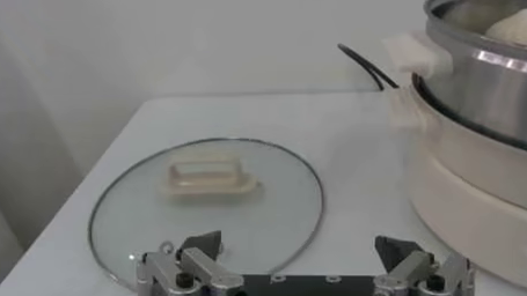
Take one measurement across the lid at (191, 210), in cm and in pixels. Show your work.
Physical size: about 27.8 cm
Opposite edges: (89, 222), (323, 197)
Size in pixels = sqrt((323 - 89)^2 + (222 - 197)^2) = 235 px
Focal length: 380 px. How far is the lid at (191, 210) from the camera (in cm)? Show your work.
Depth = focal length * physical size / size in pixels = 380 * 27.8 / 235 = 45.0 cm
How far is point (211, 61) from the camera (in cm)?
69.6
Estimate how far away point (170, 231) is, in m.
0.42
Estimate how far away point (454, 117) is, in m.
0.31
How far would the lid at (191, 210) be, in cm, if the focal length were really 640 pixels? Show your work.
Depth = focal length * physical size / size in pixels = 640 * 27.8 / 235 = 75.7 cm
